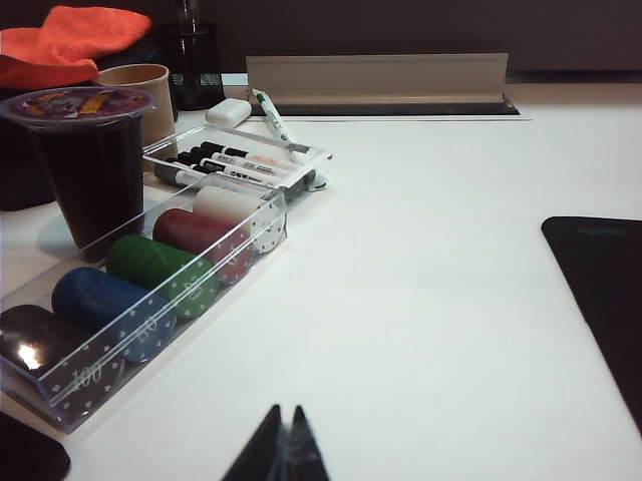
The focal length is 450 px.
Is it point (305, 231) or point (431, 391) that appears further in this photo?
point (305, 231)

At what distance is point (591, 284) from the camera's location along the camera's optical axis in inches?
12.20

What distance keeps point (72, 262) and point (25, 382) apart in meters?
0.139

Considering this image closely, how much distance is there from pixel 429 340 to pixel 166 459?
0.516 ft

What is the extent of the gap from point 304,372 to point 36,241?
265 millimetres

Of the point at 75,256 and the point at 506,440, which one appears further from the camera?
the point at 75,256

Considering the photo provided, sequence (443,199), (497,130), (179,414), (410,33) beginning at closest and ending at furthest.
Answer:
(179,414), (443,199), (497,130), (410,33)

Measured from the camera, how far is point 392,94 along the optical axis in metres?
0.658

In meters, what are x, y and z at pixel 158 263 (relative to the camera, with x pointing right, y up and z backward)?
(-0.106, -0.013, -0.283)

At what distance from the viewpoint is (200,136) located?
0.534 m

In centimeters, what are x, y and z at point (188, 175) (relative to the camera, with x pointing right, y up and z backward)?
(-13.0, 6.1, -41.8)

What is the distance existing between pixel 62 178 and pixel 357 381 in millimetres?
233

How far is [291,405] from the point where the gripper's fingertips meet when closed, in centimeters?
15.6

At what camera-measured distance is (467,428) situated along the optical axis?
230 millimetres

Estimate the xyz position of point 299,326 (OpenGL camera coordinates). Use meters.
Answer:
(-0.019, -0.054, -0.289)

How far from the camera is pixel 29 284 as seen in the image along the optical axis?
1.046 feet

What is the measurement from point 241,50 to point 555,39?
44.5 cm

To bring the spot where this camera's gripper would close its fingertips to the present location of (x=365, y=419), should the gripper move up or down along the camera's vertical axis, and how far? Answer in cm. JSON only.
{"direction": "down", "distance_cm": 5.4}

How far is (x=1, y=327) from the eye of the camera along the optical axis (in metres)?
0.241

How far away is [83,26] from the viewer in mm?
533

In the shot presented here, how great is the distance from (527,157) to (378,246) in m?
0.228

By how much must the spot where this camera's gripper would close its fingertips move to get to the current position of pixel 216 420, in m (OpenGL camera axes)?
(-0.049, -0.054, -0.141)

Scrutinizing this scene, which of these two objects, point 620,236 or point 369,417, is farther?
point 620,236

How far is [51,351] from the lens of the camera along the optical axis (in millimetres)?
235

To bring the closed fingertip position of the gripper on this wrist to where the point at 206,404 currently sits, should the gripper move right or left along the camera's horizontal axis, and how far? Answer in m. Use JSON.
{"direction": "left", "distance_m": 0.057}

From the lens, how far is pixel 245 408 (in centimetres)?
24.1

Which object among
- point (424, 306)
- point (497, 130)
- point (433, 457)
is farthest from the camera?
point (497, 130)
